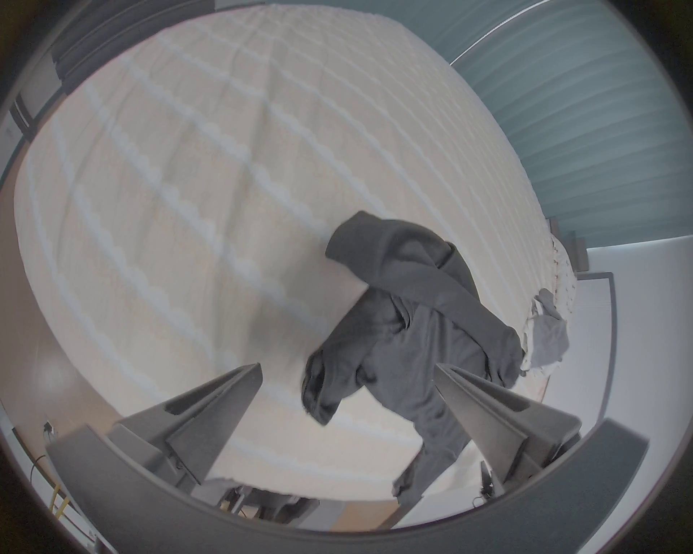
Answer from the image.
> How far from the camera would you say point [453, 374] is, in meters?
0.076 m, roughly.
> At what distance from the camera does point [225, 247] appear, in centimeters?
14.4 cm.
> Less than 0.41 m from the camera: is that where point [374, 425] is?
yes
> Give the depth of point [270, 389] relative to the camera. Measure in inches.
Its depth is about 6.0 in.
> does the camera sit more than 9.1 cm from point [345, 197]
yes
